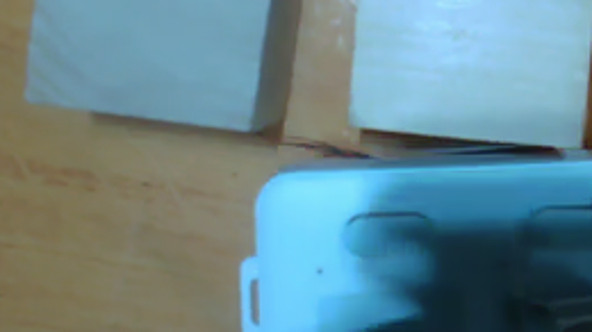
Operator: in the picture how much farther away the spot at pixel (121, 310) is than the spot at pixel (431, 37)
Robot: 6.5 centimetres
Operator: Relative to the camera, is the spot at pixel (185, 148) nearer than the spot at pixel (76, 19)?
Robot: nope
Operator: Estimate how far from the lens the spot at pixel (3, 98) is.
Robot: 27.8 centimetres
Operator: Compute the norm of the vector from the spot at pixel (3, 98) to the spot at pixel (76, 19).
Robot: 6.8 centimetres
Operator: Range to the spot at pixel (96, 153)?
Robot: 27.6 centimetres
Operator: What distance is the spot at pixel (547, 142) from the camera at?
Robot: 21.1 centimetres
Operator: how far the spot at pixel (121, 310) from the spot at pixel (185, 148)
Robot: 4.5 centimetres
